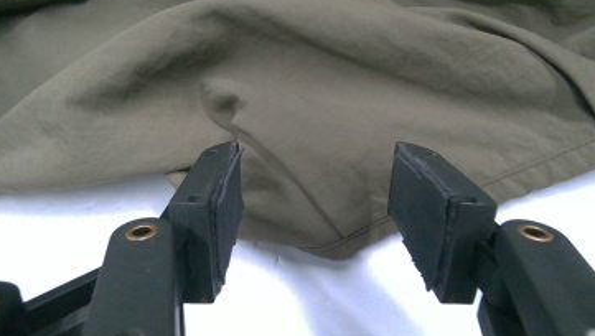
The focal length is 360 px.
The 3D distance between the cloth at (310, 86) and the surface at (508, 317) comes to 99 mm.
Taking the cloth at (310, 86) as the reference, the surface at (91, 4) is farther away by 66 mm.
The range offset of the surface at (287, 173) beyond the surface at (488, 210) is 45 mm.
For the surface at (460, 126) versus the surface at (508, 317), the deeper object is the surface at (460, 126).
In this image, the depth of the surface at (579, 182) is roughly 129 mm.
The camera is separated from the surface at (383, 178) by 120 mm.
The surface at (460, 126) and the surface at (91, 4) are 213 mm apart.
